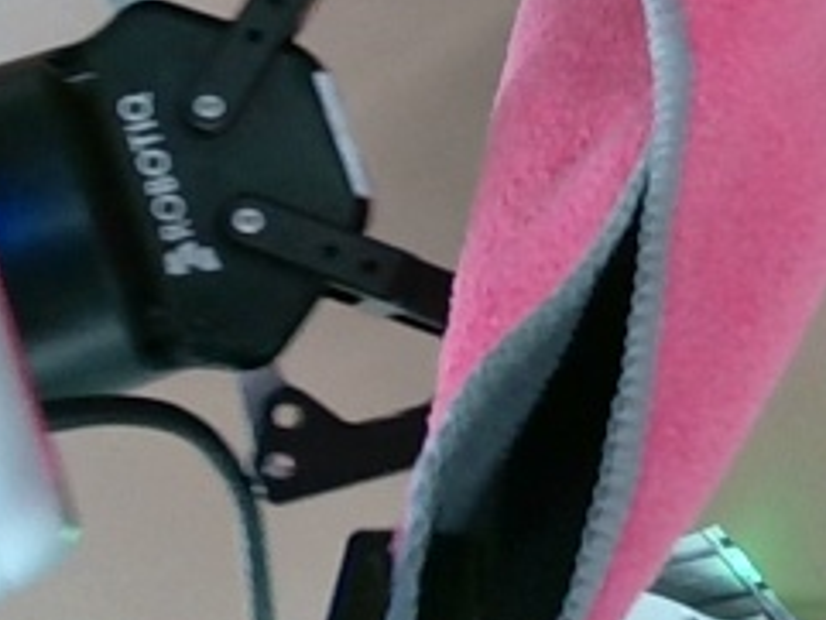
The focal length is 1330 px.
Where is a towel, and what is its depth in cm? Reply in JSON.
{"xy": [721, 155], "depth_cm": 15.6}
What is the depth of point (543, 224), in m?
0.161
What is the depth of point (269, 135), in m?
0.269
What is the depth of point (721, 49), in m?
0.158
